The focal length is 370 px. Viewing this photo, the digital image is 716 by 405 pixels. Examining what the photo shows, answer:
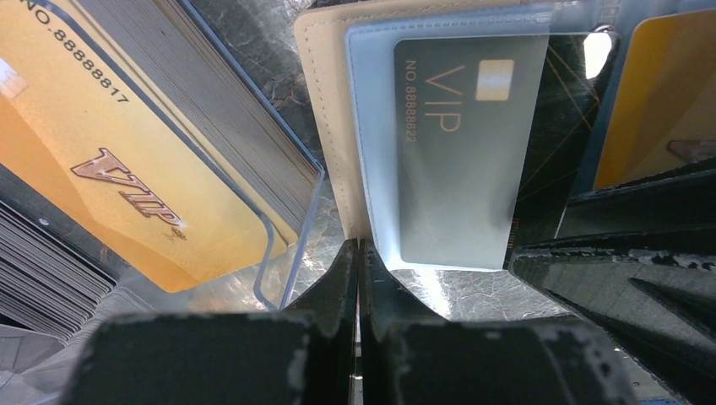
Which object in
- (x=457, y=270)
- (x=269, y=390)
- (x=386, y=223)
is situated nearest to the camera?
(x=269, y=390)

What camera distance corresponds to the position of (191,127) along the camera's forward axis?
8.8 cm

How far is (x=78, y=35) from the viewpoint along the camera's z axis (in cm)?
7.6

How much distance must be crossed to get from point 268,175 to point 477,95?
0.06 meters

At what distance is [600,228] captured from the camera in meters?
0.11

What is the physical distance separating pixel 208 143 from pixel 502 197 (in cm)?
8.9

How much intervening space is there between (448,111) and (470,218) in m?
0.04

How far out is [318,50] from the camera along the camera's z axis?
10.2cm

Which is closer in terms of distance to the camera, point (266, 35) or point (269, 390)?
point (269, 390)

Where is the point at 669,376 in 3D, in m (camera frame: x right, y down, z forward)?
(0.078, 0.044, 0.092)

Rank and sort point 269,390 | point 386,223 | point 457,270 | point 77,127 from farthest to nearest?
point 457,270, point 386,223, point 77,127, point 269,390

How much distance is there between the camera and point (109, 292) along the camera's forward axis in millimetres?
196

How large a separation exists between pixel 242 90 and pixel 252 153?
0.082 feet

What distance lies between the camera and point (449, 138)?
0.354ft

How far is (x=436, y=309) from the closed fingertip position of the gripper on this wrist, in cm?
5.7

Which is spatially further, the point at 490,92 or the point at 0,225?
the point at 0,225

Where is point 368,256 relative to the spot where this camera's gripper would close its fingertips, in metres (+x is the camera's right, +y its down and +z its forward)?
(0.004, -0.001, -0.027)

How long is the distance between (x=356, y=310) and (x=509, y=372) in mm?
58

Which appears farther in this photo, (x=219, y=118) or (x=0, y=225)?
(x=0, y=225)

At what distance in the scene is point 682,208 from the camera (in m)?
0.09

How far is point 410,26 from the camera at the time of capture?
9.3cm

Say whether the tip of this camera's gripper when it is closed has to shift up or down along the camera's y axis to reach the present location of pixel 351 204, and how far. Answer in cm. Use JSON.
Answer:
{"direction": "up", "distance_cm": 1.8}

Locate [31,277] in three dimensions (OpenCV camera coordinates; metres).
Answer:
(-0.170, 0.037, 0.186)

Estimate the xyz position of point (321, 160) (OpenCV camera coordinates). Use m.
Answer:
(-0.015, -0.016, 0.131)

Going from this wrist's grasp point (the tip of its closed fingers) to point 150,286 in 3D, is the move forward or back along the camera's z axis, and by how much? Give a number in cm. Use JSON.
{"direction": "forward", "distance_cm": 4.1}

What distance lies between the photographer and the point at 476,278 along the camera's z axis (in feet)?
0.53
